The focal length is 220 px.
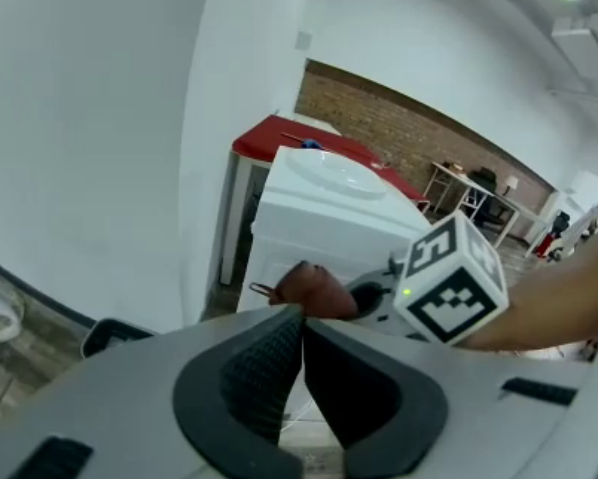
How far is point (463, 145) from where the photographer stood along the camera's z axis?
102.23 inches

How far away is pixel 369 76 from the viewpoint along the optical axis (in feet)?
7.020

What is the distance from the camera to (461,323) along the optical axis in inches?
5.63

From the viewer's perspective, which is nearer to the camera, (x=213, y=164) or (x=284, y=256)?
(x=284, y=256)

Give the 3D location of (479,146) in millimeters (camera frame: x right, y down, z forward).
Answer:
(2674, -1297, 2583)

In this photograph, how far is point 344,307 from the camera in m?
0.238

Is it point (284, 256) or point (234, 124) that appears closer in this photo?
point (284, 256)

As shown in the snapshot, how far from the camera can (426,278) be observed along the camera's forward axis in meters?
0.144

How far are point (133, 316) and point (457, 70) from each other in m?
3.704

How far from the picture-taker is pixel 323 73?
2227 millimetres

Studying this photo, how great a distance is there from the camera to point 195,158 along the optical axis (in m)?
0.424

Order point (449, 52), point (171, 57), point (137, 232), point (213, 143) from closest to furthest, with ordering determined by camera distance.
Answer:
point (171, 57), point (137, 232), point (213, 143), point (449, 52)

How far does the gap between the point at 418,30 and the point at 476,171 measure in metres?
2.201

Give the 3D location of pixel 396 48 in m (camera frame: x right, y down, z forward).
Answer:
(1.140, -2.176, 1.912)

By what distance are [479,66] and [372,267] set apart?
3524 mm

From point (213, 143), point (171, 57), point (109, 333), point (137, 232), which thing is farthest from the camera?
point (109, 333)

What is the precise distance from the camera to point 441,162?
2787mm

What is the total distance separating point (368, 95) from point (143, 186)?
2.827 m

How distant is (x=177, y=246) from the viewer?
0.463 m

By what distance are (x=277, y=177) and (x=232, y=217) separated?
679 mm

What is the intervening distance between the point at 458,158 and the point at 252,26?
341.2 centimetres

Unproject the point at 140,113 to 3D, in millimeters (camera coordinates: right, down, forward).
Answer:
(-272, -207, 298)

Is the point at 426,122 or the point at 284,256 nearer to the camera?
the point at 284,256
